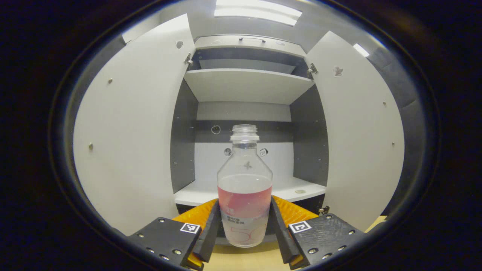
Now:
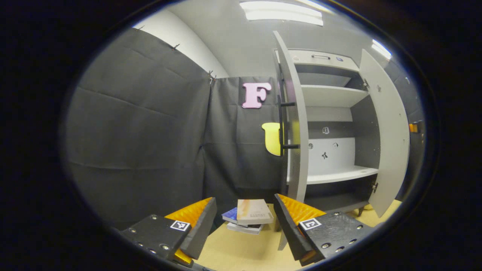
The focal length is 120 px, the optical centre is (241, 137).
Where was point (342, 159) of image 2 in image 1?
[274, 170]
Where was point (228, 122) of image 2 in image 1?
hidden
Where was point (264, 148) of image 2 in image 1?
hidden
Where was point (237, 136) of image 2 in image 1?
hidden
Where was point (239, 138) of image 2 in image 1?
hidden
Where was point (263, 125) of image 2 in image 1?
hidden
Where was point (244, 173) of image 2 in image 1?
hidden
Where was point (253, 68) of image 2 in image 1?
hidden
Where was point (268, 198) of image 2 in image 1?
hidden
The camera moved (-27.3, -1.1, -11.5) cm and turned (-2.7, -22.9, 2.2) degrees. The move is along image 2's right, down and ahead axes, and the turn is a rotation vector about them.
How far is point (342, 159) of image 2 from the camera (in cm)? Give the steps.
Same point in image 1: (274, 170)
Lens distortion: too large to triangulate
Depth ≈ 57.2 cm
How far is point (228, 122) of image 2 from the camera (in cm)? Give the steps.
Same point in image 1: hidden, so can't triangulate
Depth ≈ 104.5 cm
